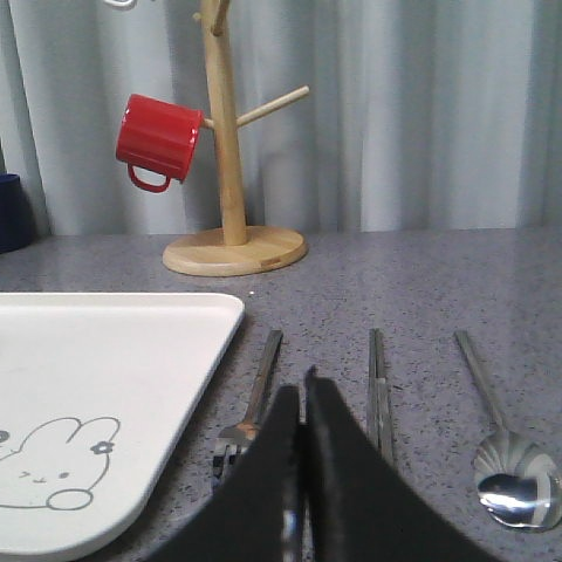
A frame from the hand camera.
The side-to-side move that centers the gripper on the tray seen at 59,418 is 5.4 inches to the left.
Pointing the fingers straight at the spoon seen at 519,482 calls for a shift of 3.6 inches to the right and 4.0 inches down.
The side offset from the fingertips to the red mug works out to 5.1 inches to the left.
The fork seen at 235,438 is positioned to the gripper's left.
The distance from the camera to the spoon seen at 519,482 is 9.8 inches.
Ignoring sideways offset, the fork seen at 235,438 is ahead of the fingertips along the gripper's pointing direction by 4.9 inches.
